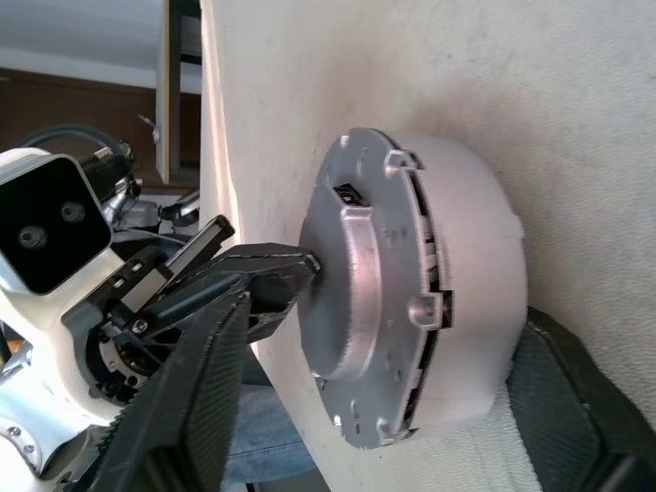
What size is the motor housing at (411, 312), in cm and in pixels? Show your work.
Real size ≈ 6.9 cm
Edges: (406, 439), (419, 137)
Apparent size = √((419 − 406)² + (439 − 137)²) = 302 px
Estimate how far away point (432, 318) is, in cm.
7.6
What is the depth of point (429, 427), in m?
0.089
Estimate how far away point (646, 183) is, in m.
0.073
